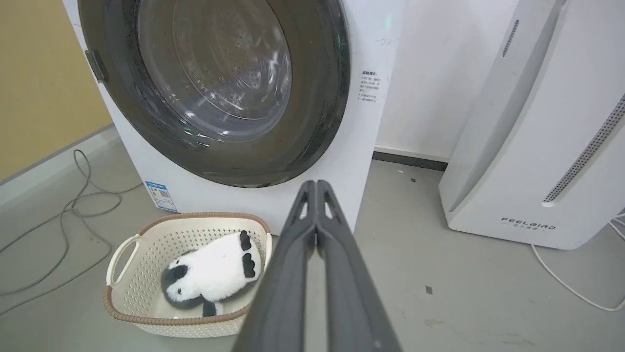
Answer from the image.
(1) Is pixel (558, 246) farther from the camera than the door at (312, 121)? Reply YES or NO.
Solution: YES.
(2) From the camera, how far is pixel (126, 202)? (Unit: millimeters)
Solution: Around 807 millimetres.
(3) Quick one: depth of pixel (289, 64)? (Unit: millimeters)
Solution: Around 406 millimetres.
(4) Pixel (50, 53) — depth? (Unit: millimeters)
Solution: Around 813 millimetres.
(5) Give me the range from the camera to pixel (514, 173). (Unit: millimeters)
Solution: Around 568 millimetres.
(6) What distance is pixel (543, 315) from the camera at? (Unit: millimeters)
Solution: Around 555 millimetres.
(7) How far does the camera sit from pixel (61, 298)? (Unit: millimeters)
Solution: Around 547 millimetres.
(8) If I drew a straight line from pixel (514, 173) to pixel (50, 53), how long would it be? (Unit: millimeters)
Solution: Around 1522 millimetres.
